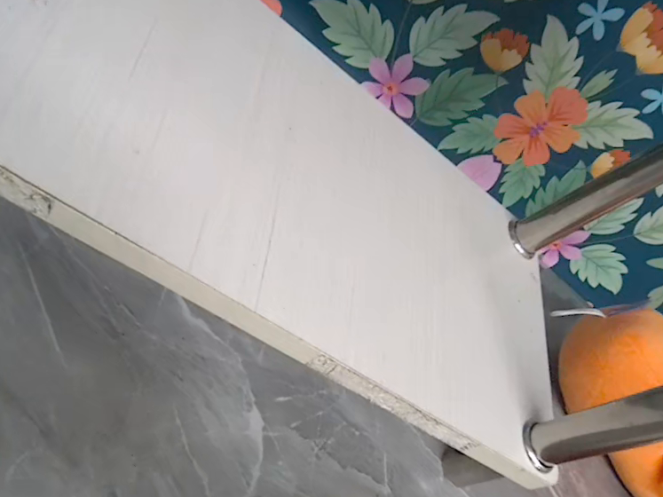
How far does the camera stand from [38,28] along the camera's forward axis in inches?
10.14

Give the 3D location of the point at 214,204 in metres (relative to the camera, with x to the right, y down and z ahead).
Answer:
(-0.057, -0.018, 0.280)

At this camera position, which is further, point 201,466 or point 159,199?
point 201,466

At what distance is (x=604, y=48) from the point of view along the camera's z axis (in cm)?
53.6

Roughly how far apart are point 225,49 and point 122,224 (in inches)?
5.35

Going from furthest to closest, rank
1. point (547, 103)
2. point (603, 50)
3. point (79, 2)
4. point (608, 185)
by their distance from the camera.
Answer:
1. point (547, 103)
2. point (603, 50)
3. point (608, 185)
4. point (79, 2)

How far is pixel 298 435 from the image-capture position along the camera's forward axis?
13.15 inches

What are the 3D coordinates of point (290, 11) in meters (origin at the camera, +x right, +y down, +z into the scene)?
(-0.040, -0.186, 0.543)

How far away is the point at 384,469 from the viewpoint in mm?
368

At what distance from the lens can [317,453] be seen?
0.338m

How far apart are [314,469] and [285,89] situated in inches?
8.14

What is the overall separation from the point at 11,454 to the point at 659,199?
1.988ft

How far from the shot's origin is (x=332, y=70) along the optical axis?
15.77 inches

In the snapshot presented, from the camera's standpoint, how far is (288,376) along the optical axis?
1.145ft

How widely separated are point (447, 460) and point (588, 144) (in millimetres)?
330

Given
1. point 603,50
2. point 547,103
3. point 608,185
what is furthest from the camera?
point 547,103

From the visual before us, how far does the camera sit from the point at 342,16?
54.2cm

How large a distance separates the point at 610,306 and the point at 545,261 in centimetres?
10.3

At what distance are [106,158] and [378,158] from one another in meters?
0.189

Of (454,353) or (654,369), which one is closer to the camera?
(454,353)

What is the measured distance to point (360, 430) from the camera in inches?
14.54

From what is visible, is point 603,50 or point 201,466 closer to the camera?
point 201,466

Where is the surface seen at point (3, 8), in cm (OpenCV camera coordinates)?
(-13.8, -9.2, 25.0)
